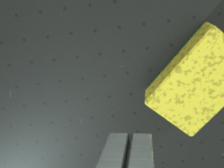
Between the sponge at (200,79) and the point at (139,113), the distance is 9.1 cm.
Of the two, the point at (38,72) and the sponge at (200,79), the farther is the point at (38,72).
The camera sees the point at (7,68) at a depth of 26.0 cm.
